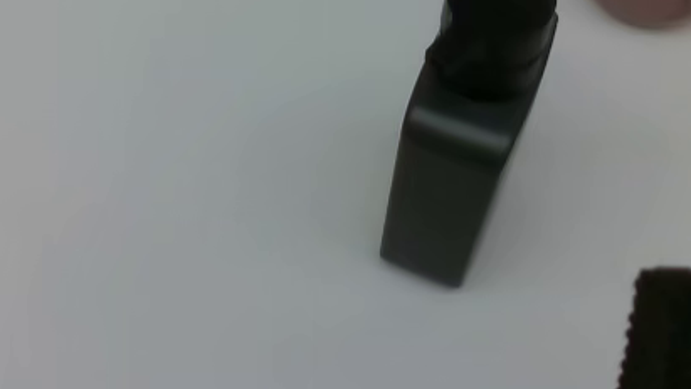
How far forward along the approach axis does the spot at (468, 137) sit relative to the gripper's fingertips? Use centimetres. Roughly is fine. Digits only.
16

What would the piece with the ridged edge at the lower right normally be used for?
It looks like a gripper finger, used for grasping and holding things.

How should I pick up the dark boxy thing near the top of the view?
Gently, by its flat sides

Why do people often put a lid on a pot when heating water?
A lid traps heat and steam, so the water boils sooner.

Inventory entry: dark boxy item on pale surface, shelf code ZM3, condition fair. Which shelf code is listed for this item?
ZM3

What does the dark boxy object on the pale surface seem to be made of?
Probably plastic

